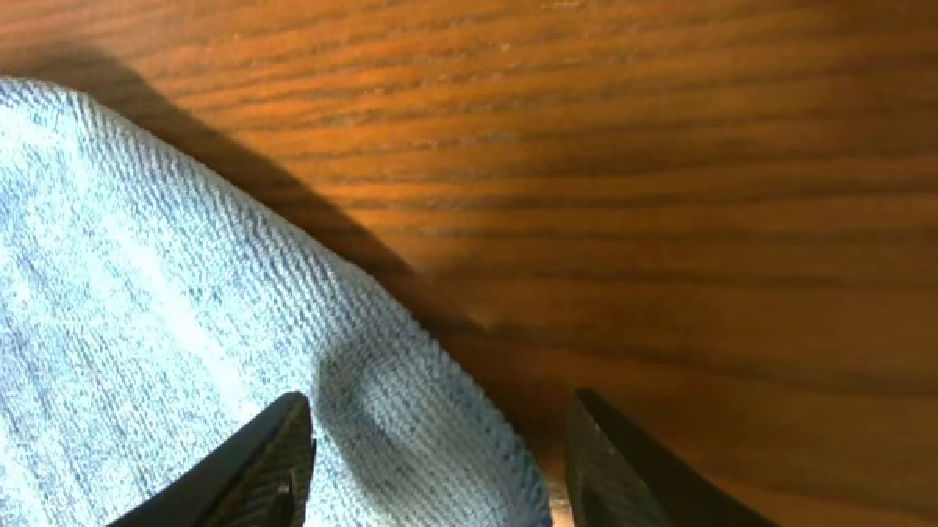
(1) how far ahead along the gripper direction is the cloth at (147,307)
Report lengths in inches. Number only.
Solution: 1.4
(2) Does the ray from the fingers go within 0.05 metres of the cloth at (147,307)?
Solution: Nope.
